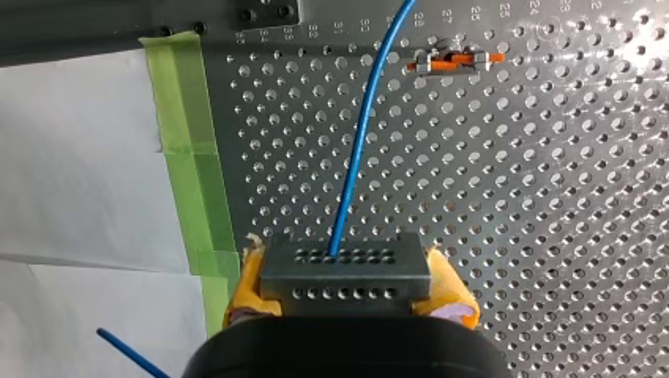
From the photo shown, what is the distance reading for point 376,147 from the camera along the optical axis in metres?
0.384

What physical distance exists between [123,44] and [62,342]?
340 mm

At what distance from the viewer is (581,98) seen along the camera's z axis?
0.346 meters

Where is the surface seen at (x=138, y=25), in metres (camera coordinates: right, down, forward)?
(-0.164, -0.146, 0.395)

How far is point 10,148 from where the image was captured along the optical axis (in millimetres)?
454

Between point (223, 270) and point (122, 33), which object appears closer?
point (122, 33)

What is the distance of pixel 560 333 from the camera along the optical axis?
0.406 meters

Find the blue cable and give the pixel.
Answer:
(358,150)

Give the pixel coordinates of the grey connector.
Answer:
[344,262]

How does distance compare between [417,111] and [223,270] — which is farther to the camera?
[223,270]

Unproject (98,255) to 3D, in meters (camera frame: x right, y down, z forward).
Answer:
(-0.236, 0.053, 0.474)

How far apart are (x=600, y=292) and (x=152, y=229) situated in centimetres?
39.6

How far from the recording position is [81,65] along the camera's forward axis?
0.411 metres

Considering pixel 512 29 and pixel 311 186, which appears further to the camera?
pixel 311 186

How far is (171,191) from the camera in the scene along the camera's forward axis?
0.432 meters

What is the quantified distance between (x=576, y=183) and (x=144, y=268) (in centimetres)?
39.4

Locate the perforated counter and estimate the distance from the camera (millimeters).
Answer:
[554, 196], 371 millimeters

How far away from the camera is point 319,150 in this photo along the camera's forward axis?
394mm

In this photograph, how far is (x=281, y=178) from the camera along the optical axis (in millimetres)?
409

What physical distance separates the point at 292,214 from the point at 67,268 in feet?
0.830
